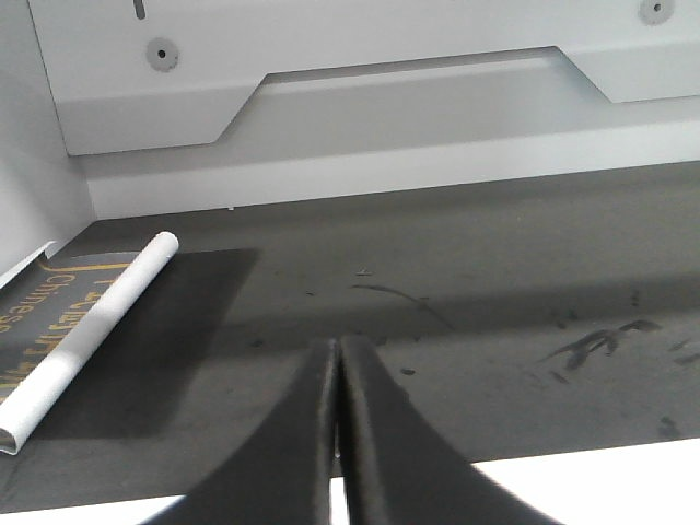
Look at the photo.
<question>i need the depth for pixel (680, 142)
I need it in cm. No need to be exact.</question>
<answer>102 centimetres</answer>
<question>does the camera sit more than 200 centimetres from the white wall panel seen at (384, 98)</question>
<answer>no</answer>
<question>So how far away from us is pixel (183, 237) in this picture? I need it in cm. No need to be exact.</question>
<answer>88 centimetres</answer>
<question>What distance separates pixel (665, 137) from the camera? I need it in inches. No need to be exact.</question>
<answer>40 inches</answer>
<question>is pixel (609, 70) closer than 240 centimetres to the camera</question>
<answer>yes</answer>
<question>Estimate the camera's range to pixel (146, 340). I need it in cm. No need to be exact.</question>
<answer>56 centimetres</answer>
